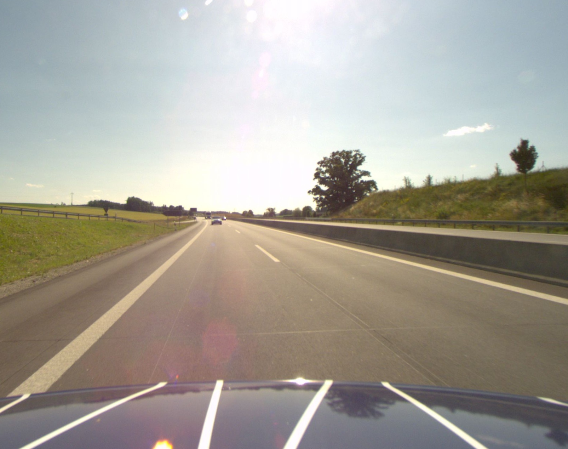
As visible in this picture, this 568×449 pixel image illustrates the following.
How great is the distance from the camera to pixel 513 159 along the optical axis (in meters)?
35.4

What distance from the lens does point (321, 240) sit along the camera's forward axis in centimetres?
1928

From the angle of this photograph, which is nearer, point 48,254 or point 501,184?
point 48,254

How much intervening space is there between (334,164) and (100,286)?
256ft

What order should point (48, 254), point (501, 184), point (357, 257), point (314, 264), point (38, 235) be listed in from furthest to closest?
1. point (501, 184)
2. point (38, 235)
3. point (48, 254)
4. point (357, 257)
5. point (314, 264)

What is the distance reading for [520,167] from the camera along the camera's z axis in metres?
35.3

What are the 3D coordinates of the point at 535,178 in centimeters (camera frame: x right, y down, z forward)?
(2304, -442, 3607)

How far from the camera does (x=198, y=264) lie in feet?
35.5

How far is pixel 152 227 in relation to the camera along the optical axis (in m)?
44.2

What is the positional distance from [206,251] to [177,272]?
5.50m

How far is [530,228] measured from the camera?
2929 cm

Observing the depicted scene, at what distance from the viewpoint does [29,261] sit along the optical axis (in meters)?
12.1

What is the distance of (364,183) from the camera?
84.0 m

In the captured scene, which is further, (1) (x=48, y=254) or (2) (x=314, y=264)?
(1) (x=48, y=254)

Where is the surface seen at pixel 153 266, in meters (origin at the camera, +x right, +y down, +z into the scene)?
(-4.58, 1.44, 10.47)

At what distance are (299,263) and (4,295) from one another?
26.7ft

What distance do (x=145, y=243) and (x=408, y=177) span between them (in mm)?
54544

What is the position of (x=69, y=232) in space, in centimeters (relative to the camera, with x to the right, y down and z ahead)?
(-1500, 55, 1995)

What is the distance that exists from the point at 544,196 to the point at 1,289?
38536 mm

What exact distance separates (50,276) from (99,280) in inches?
85.6

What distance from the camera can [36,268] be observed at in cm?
1124

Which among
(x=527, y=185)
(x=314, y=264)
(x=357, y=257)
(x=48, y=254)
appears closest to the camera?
(x=314, y=264)

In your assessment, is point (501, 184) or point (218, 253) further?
point (501, 184)
